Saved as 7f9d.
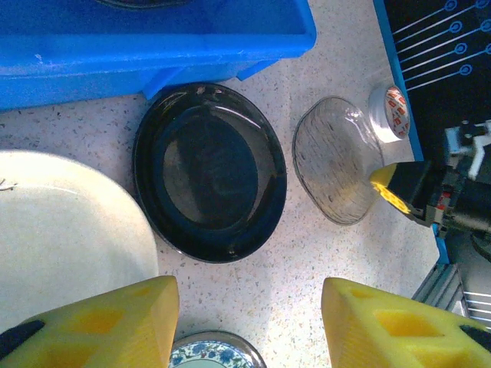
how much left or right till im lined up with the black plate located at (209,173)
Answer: 36 millimetres left
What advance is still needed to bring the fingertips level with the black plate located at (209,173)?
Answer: ~166 millimetres
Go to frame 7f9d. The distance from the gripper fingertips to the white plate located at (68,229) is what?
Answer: ~149 millimetres
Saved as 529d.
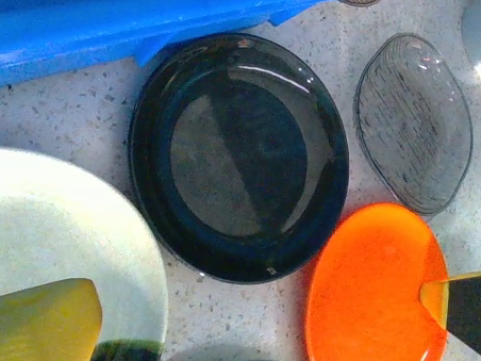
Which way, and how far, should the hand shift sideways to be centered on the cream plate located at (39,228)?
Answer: 122 millimetres left
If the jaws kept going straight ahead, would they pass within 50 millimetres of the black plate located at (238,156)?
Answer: nope
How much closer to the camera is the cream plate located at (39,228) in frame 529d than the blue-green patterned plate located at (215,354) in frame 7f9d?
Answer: 46 millimetres
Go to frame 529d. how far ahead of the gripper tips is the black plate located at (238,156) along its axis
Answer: ~161 millimetres
